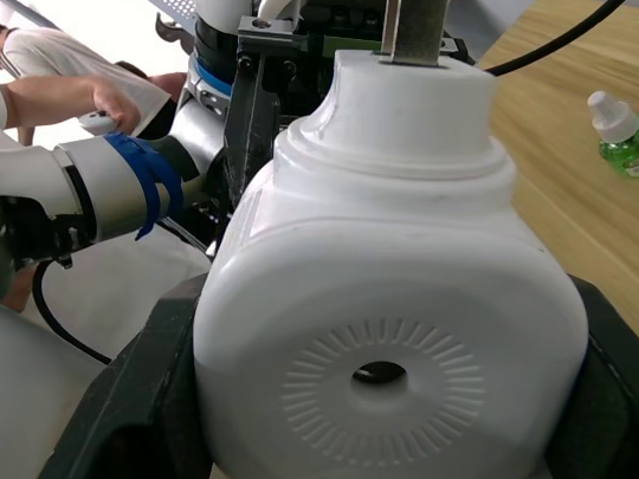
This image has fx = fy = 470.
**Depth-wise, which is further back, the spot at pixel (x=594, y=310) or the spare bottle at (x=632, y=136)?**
the spare bottle at (x=632, y=136)

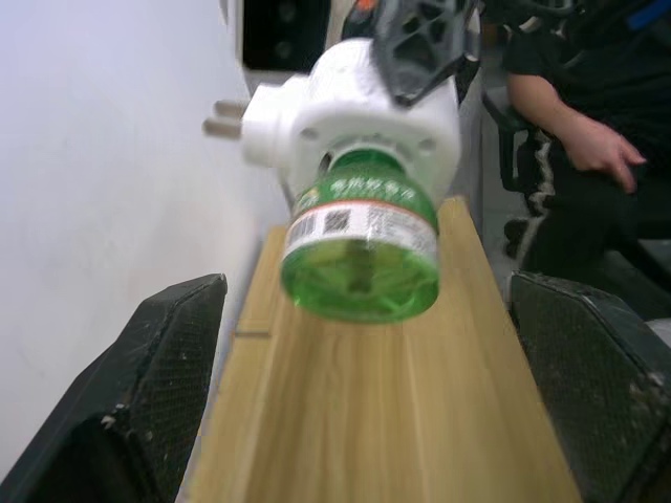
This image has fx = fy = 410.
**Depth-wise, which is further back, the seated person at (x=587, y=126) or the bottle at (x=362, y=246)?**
the seated person

